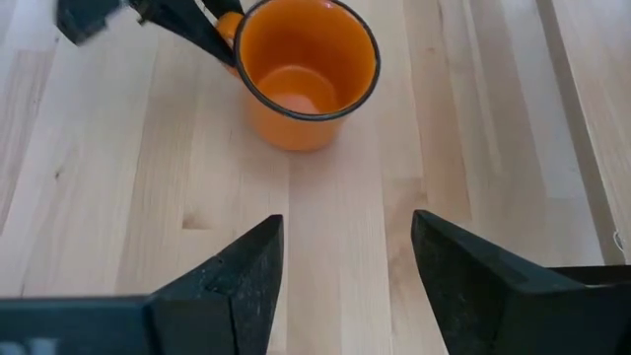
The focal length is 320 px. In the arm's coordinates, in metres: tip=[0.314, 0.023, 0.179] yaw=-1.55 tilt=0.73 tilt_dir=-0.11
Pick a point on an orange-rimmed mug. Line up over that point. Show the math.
Orange-rimmed mug: at (306, 49)
Where the gripper would land: (304, 273)
Gap right in the image ≈ -0.005 m
Gap up in the image ≈ 0.198 m
Image right, in the arm's axes = (cos(yaw), sin(yaw)) = (cos(-1.55), sin(-1.55)) = (0.021, -1.000)
Image up, in the arm's axes = (-sin(yaw), cos(yaw)) = (1.000, 0.021)
Move = gap right * image right + gap up * image up = -0.005 * (0.021, -1.000) + 0.198 * (1.000, 0.021) = (0.198, 0.009) m
Target = tip + move = (0.314, 0.023) + (0.198, 0.009) = (0.512, 0.032) m
Distance to move = sqrt(0.198^2 + 0.009^2) = 0.198 m
Lined up before the move (within 0.02 m)? 0.198 >= 0.02, so no
